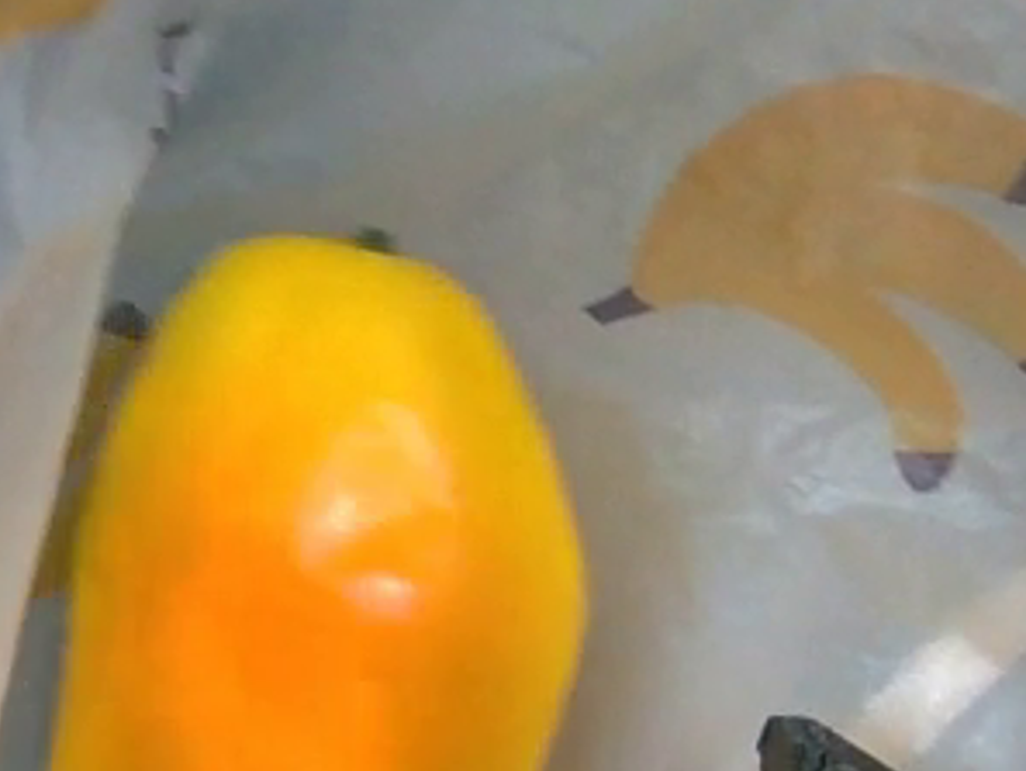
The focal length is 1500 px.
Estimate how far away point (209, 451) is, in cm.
18.1
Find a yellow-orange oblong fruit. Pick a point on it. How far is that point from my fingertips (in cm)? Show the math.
Where the fingertips would meet: at (352, 752), depth ≈ 14.9 cm
Yellow-orange oblong fruit: at (326, 606), depth ≈ 17.7 cm
Ahead = object depth - fingertip depth = 17.7 - 14.9 = 2.8 cm
Right of the fingertips ≈ -0.4 cm
Down from the fingertips ≈ -1.4 cm
Total distance = sqrt(ahead^2 + right^2 + down^2) = sqrt(2.8^2 + (-0.4)^2 + (-1.4)^2) = 3.2 cm
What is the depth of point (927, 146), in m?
0.20
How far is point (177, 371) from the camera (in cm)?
18.7
